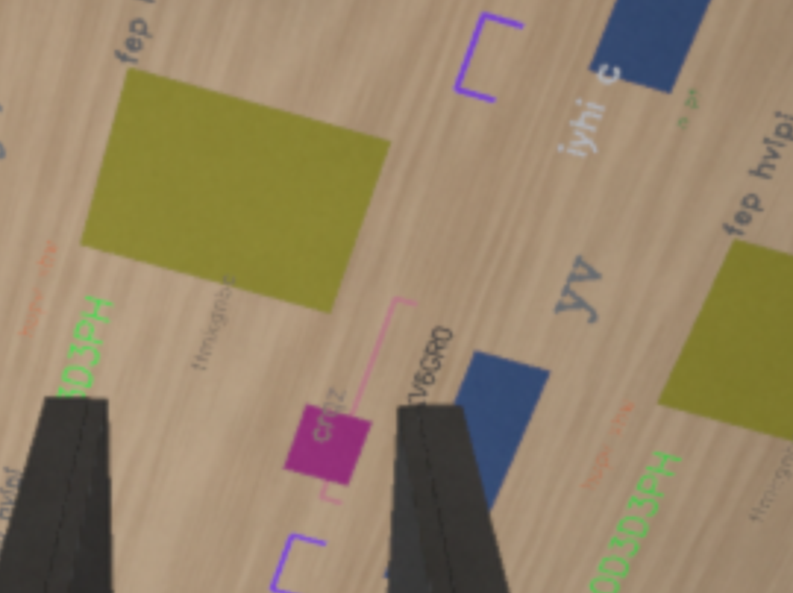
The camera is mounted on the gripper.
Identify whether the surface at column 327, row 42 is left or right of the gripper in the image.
right
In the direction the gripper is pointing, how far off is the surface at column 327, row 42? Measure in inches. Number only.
12.0
